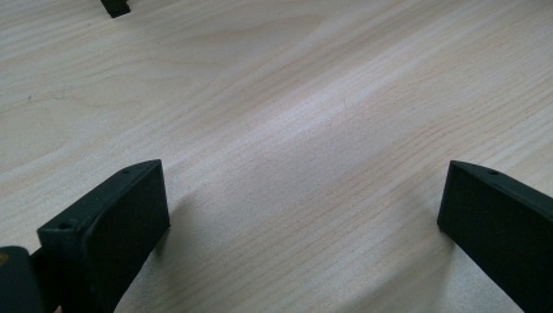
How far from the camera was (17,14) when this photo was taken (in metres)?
0.20

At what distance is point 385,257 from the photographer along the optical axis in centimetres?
12.4

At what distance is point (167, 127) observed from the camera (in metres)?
0.16

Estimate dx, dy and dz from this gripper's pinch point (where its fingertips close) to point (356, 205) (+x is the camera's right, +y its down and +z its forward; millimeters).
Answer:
(29, 16, 22)

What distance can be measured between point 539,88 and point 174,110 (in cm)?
21.6

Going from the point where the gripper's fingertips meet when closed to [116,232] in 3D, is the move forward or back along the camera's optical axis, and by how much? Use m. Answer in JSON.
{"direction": "back", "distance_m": 0.045}

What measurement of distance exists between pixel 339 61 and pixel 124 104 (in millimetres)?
132

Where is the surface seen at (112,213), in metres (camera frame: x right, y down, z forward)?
(-0.039, 0.014, 0.067)

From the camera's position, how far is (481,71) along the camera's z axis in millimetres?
175

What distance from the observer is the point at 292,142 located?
151 mm

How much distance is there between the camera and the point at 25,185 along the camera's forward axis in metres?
0.14

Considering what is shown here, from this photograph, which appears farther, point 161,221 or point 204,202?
point 204,202

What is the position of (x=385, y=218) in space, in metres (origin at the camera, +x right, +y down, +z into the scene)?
(0.051, 0.029, 0.132)

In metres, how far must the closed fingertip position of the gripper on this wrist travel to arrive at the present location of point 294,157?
0.03

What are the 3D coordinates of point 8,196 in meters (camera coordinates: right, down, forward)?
(-0.131, 0.019, 0.137)

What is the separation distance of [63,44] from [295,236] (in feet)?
0.64

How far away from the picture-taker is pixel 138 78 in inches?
6.75

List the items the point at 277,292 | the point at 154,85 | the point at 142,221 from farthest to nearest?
the point at 154,85 > the point at 277,292 > the point at 142,221

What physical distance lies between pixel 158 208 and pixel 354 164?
0.313 feet

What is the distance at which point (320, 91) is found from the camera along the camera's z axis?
0.17 metres

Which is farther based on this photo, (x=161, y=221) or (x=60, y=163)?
(x=60, y=163)

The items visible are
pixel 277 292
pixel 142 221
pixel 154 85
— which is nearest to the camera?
pixel 142 221

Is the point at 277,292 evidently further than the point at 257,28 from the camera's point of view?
No

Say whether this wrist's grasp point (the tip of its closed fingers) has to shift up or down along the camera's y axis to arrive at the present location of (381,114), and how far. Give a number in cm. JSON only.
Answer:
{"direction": "up", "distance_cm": 3.2}

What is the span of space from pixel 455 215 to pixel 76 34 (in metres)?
0.24

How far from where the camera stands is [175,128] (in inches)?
6.11

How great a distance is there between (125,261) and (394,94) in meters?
0.16
